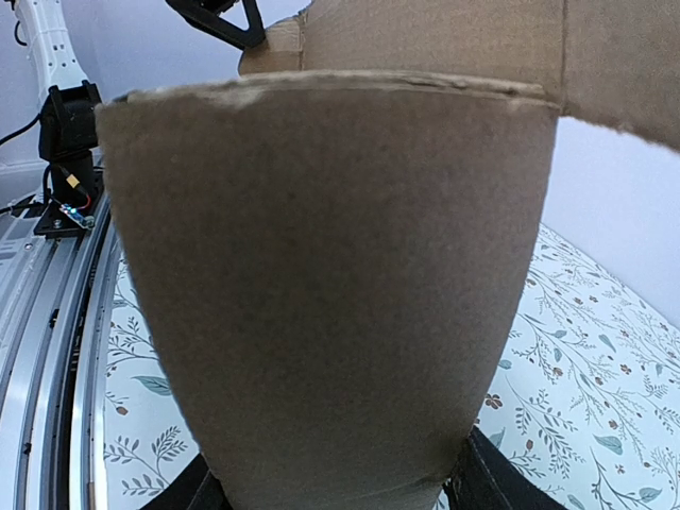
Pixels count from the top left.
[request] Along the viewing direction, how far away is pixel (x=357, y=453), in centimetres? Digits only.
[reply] 6.6
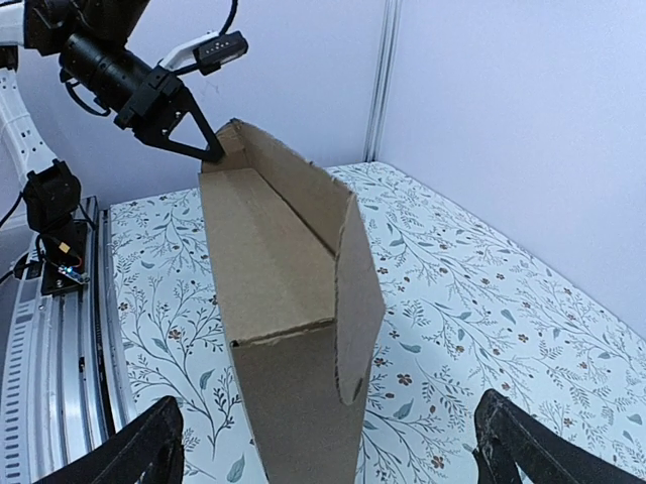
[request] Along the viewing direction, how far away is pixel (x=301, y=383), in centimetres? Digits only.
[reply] 13.9
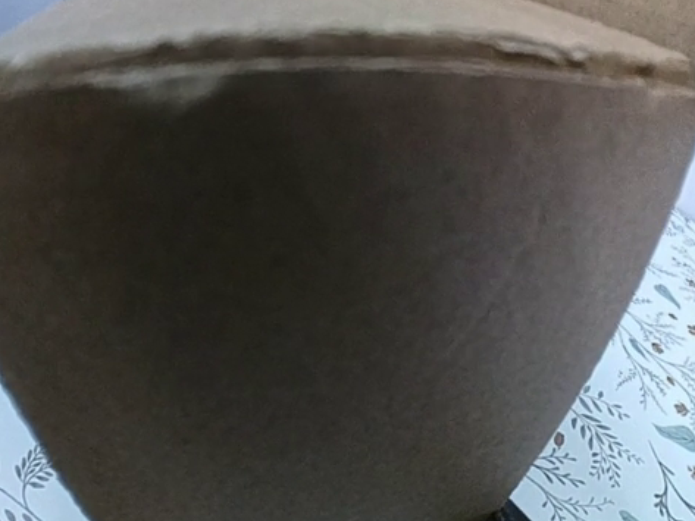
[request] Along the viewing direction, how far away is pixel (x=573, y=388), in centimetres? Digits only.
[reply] 6.5
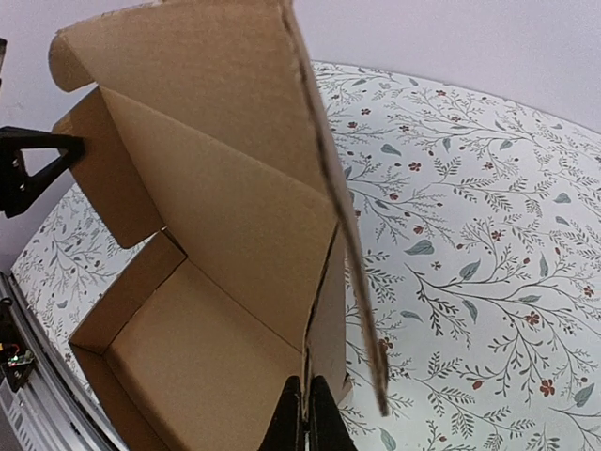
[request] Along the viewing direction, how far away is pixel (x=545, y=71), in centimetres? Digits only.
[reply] 37.7
